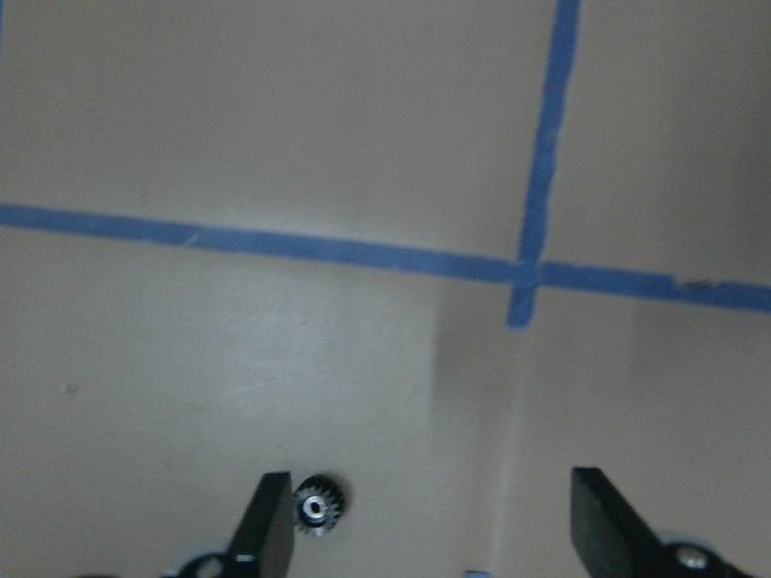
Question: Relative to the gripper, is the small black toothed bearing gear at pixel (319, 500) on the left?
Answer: Yes

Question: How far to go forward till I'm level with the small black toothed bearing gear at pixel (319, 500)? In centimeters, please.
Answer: 6.8 centimeters

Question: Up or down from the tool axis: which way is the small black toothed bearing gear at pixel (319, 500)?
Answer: Down

